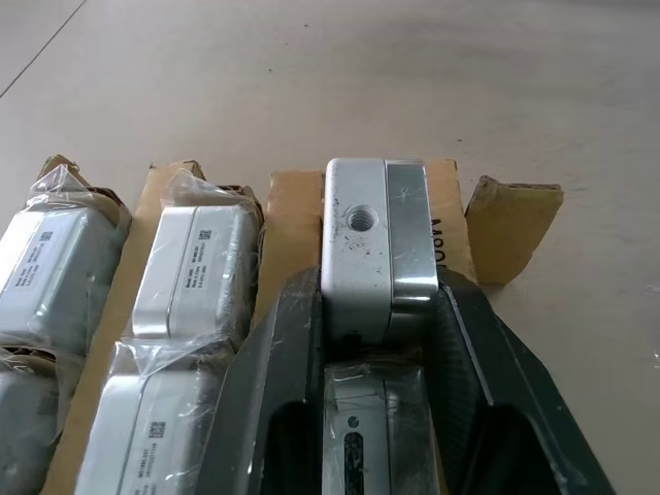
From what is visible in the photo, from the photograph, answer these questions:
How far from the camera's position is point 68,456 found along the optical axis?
87 mm

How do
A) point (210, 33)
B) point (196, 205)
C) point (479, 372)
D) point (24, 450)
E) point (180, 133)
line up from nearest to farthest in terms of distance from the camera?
point (479, 372) → point (24, 450) → point (196, 205) → point (180, 133) → point (210, 33)

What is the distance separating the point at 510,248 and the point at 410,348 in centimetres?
5.8

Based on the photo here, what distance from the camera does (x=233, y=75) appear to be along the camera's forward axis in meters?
0.219

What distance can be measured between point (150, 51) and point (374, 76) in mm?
133

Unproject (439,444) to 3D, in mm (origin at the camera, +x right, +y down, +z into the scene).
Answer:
(20, 36, 74)

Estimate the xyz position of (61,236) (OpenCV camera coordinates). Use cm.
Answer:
(-7.1, -0.3, 10.7)

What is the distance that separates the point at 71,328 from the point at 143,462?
43mm

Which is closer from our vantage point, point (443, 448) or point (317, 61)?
point (443, 448)

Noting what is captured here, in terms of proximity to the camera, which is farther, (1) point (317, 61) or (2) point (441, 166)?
(1) point (317, 61)

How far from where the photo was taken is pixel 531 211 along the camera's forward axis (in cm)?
11.0

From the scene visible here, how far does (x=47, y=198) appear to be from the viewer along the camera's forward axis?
0.116 meters

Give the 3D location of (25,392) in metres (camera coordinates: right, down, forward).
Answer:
(-0.067, 0.032, 0.089)

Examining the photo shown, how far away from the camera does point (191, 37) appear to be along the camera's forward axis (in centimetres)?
23.9

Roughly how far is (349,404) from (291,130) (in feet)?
0.479

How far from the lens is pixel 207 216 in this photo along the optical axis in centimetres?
11.0

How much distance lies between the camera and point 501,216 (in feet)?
0.370

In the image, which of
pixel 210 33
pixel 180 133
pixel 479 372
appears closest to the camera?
pixel 479 372

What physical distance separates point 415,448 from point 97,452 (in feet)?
0.202

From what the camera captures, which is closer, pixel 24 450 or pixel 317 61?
pixel 24 450

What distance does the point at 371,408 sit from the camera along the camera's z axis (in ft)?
0.263

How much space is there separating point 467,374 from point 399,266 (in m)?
0.024

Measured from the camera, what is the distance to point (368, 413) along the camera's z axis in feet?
0.262
